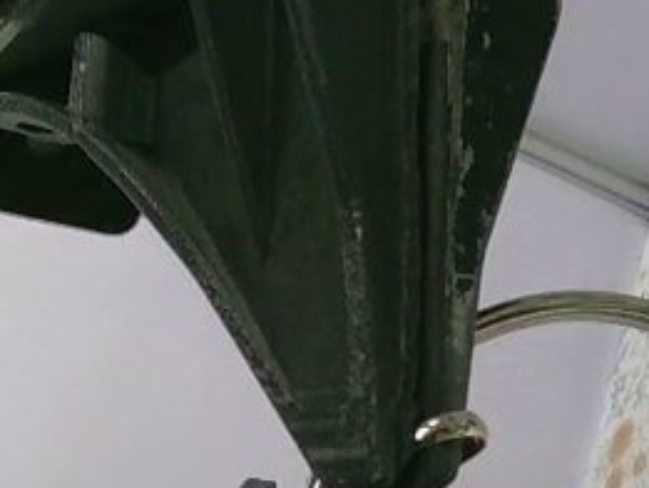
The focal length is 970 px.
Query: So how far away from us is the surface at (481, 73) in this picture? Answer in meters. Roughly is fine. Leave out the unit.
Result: 0.12
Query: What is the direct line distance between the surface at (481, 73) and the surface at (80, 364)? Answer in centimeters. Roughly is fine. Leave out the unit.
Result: 74
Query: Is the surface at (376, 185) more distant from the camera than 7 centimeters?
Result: Yes
